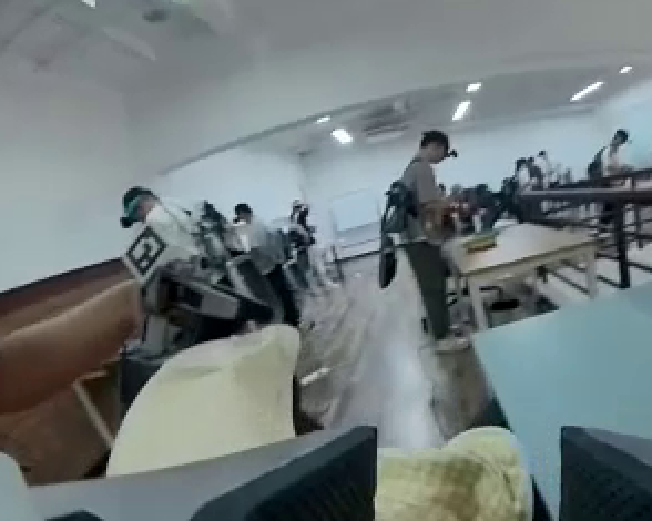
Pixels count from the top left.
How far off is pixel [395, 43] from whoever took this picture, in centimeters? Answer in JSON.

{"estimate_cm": 271.1}

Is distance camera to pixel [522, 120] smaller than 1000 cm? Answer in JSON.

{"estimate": true}

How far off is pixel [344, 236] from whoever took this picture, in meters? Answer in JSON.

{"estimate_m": 6.290}

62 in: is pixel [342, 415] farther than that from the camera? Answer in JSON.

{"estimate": true}

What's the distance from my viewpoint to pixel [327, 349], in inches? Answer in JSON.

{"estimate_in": 133.2}

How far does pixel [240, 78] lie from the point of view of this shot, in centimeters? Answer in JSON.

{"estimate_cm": 312.3}

